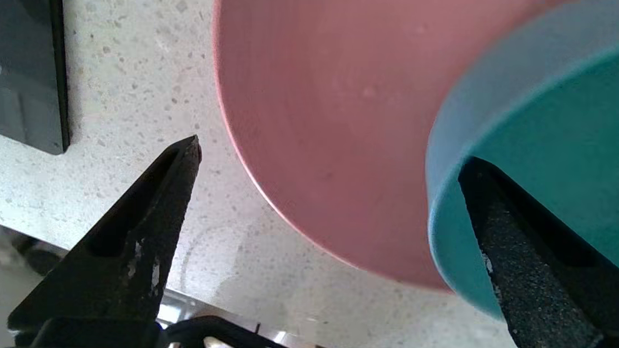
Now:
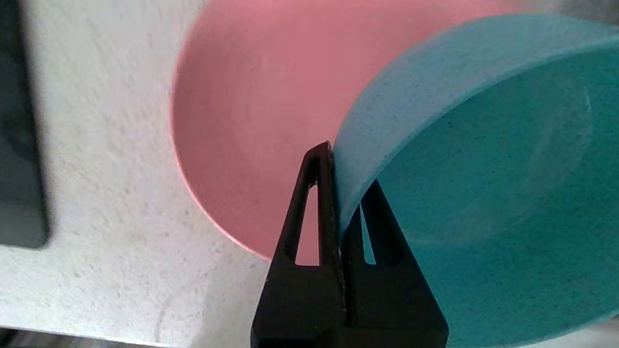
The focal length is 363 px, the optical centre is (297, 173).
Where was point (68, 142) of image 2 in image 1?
[100, 7]
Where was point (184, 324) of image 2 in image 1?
[216, 280]
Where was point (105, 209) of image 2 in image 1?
[141, 119]
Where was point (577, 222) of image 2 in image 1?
out of view
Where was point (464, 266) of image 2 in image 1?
out of view
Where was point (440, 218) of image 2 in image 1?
out of view
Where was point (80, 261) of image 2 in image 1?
[104, 179]
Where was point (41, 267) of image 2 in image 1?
[57, 175]
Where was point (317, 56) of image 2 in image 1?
out of view
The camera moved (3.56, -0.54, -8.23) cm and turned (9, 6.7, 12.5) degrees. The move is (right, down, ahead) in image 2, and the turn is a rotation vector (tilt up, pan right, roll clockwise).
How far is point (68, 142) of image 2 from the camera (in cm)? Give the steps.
Same point in image 1: (100, 7)
Lens distortion: small
Without the rotation = (100, 7) rotated by (-9, -6.7, -12.5) degrees = (26, 113)
Disparity in x = 26 - 68 = -42 px
Pixels from centre = 26 - 297 = -271 px
Depth = (focal length * move right - pixels from centre * move ahead) / disparity = (363 * 3.56 - (-271) * (-8.23)) / (-42) = (1292.28 - 2230.33) / (-42) = -938.05 / (-42) = 22.3 cm
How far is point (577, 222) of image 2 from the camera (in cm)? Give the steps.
Same point in image 1: out of view, so can't triangulate
Depth ~ 16.0 cm
